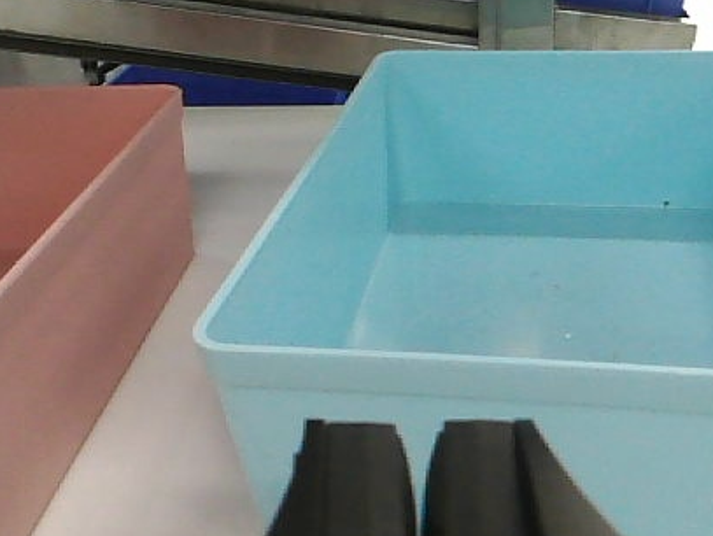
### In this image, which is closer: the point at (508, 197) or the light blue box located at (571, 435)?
light blue box located at (571, 435)

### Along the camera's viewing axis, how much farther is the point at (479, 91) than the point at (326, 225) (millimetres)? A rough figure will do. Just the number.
112

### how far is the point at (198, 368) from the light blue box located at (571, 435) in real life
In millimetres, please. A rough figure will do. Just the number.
230

